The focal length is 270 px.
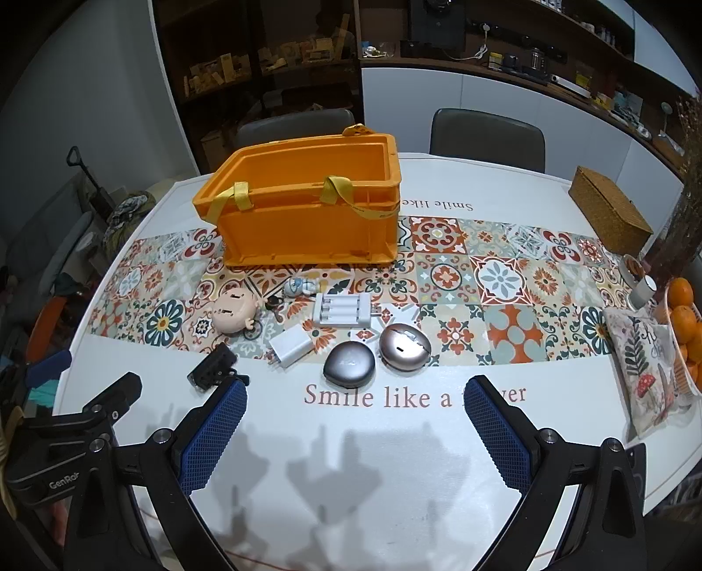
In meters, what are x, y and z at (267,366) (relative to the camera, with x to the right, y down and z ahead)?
(-0.112, 0.082, 0.329)

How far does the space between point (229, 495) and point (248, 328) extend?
0.709 feet

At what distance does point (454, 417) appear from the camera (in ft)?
0.908

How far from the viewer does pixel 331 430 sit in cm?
28.0

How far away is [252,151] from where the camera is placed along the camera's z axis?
42.3 cm

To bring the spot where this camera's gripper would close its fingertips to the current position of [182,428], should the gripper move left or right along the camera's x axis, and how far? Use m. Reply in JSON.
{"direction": "left", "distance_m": 0.060}

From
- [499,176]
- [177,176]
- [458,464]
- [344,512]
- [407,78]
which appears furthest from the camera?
[177,176]

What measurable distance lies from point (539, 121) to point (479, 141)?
61.9 cm

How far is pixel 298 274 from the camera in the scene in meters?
0.416

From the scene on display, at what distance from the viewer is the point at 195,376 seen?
0.965 feet

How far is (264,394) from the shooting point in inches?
12.08

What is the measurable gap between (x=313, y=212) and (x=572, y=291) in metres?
0.449

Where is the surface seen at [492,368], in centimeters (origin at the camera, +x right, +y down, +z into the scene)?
(17.3, 8.4, 30.5)

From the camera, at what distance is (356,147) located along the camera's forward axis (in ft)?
1.361

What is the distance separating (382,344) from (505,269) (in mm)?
255

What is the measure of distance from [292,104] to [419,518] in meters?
1.581

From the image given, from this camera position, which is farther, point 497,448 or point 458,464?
point 458,464

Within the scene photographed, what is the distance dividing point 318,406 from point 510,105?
1.270 meters

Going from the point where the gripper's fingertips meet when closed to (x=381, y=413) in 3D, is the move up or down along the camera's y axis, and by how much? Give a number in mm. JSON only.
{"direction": "down", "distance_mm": 88}

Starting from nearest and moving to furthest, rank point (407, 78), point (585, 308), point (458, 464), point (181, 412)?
1. point (458, 464)
2. point (181, 412)
3. point (585, 308)
4. point (407, 78)

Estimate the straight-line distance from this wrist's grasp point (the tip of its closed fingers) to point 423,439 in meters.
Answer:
0.194

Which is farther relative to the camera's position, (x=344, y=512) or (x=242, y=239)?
(x=242, y=239)

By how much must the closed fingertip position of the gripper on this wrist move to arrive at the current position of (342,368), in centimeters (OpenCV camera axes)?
(-1.5, 3.7, 16.7)

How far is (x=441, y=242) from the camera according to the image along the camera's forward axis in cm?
44.1

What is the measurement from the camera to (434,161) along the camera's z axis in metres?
0.630

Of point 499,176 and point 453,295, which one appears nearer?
point 453,295

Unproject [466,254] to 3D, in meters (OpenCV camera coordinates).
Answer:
(0.186, -0.081, 0.422)
